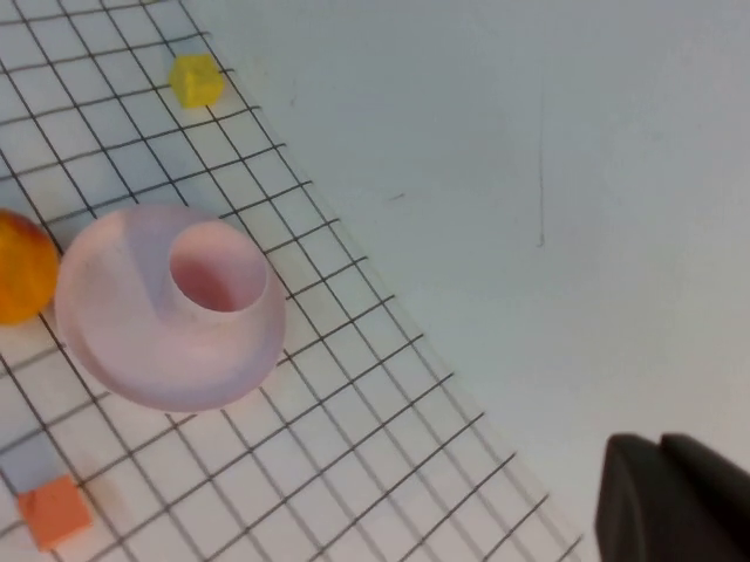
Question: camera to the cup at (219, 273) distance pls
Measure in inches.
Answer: 24.2 in.

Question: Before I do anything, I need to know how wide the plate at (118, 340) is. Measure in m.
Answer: 0.187 m.

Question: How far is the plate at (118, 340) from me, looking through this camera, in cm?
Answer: 56.7 cm.

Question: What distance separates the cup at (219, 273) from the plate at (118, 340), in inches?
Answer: 4.0 in.

